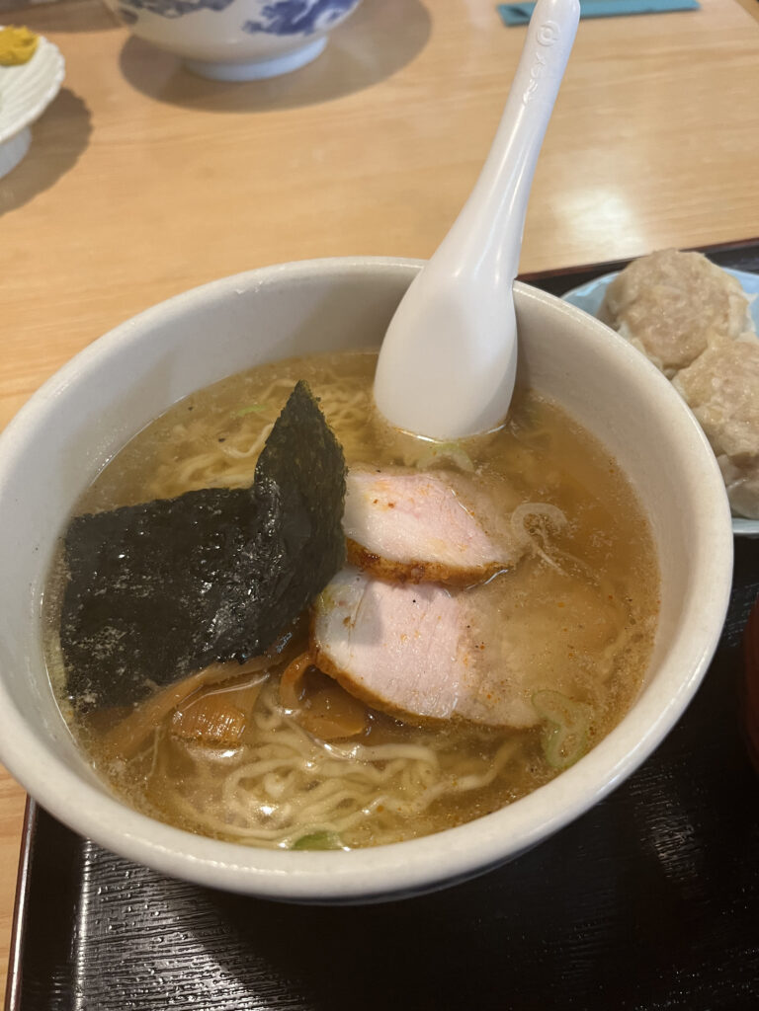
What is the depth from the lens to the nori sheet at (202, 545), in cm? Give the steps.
Opposite edges: (59, 644), (346, 471)
True size across the line of sight ≈ 8.7 cm
Apparent size = √((346 − 59)² + (644 − 471)²) = 335 px
Focal length ≈ 920 px
Distance = focal length × true size / apparent size = 920 × 8.7 / 335 = 23.9 cm
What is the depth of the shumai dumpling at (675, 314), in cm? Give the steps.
Opposite edges: (641, 257), (734, 337)
True size across the line of sight ≈ 4.6 cm
Apparent size = √((734 − 641)² + (337 − 257)²) = 123 px
Distance = focal length × true size / apparent size = 920 × 4.6 / 123 = 34.4 cm
